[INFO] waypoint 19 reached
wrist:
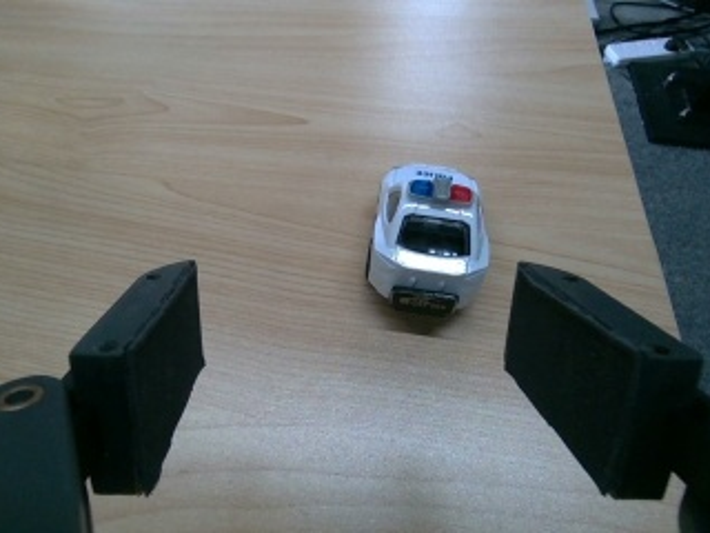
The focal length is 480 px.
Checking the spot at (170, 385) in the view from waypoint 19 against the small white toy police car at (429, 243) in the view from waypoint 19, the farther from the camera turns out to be the small white toy police car at (429, 243) in the view from waypoint 19.
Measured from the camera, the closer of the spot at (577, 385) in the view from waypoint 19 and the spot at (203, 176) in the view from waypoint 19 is the spot at (577, 385) in the view from waypoint 19.
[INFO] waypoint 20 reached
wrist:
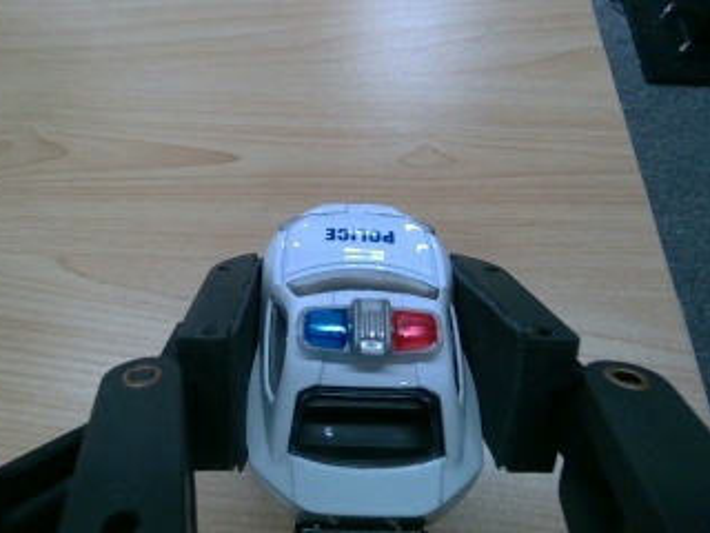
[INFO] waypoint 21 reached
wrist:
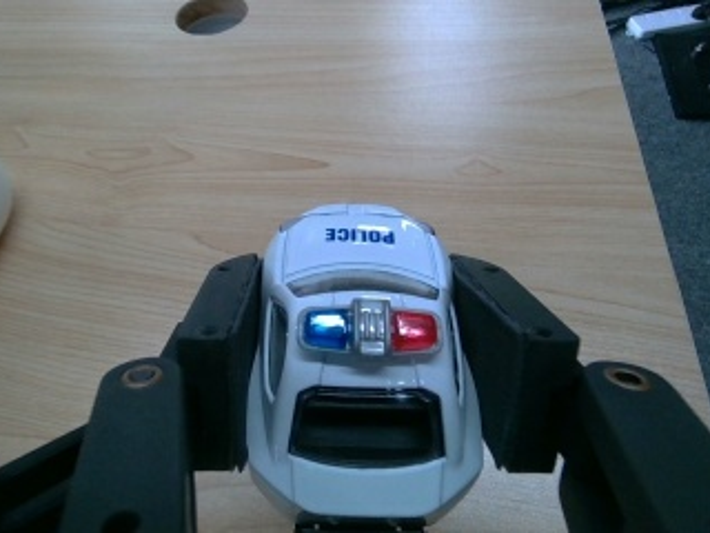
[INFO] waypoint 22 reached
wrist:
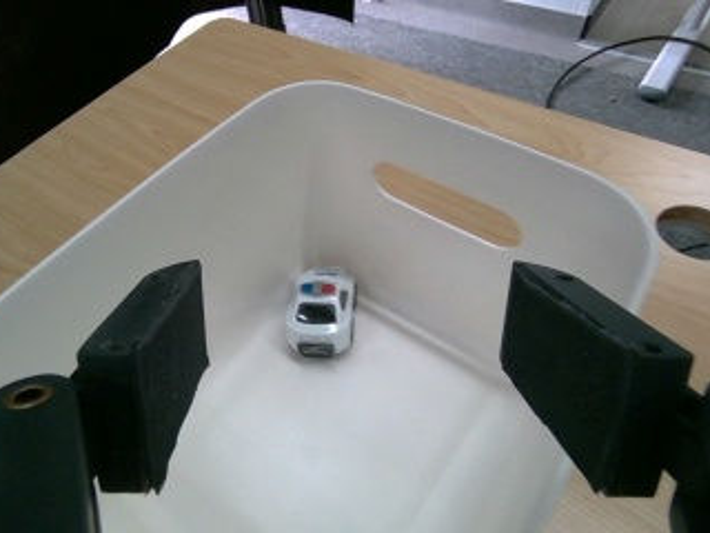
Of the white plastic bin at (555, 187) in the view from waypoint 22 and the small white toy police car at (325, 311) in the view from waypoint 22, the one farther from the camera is the small white toy police car.
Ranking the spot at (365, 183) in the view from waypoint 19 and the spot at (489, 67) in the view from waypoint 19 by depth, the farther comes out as the spot at (489, 67) in the view from waypoint 19.
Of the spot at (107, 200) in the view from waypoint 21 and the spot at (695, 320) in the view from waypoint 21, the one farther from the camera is the spot at (695, 320) in the view from waypoint 21.
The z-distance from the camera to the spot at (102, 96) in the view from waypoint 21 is 10.9 inches.
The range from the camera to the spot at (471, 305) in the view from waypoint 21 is 3.4 inches.
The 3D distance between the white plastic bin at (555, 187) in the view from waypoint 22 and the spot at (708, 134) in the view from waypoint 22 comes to 56.8 inches.
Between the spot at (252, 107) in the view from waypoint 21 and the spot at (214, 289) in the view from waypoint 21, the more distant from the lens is the spot at (252, 107) in the view from waypoint 21.
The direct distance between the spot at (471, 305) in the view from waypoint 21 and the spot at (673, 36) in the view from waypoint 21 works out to 61.7 inches.
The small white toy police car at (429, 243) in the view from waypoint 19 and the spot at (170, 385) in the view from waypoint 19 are 4.2 inches apart.
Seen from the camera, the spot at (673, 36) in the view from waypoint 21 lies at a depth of 51.3 inches.
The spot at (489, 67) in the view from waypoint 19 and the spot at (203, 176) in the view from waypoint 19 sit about 6.6 inches from each other.
